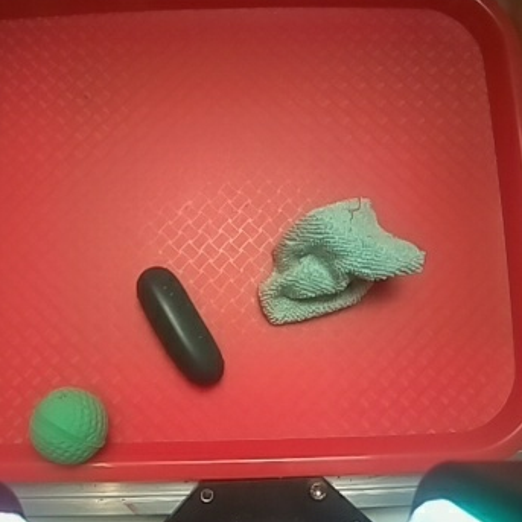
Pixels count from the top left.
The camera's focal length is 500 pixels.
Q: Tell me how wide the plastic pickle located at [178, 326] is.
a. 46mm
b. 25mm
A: b
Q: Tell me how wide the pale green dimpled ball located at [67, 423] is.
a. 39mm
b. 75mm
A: a
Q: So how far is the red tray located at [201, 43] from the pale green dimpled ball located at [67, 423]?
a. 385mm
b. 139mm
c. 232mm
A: c
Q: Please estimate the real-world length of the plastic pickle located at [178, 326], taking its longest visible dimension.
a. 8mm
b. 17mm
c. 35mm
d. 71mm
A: d
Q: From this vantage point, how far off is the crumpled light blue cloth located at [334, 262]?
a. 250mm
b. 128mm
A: a
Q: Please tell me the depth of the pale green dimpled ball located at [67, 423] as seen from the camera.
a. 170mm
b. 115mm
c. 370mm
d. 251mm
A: d
